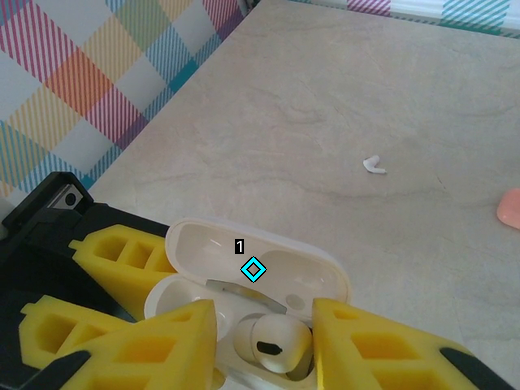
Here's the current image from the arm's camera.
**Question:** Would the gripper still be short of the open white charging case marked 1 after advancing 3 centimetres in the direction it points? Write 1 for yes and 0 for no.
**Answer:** 0

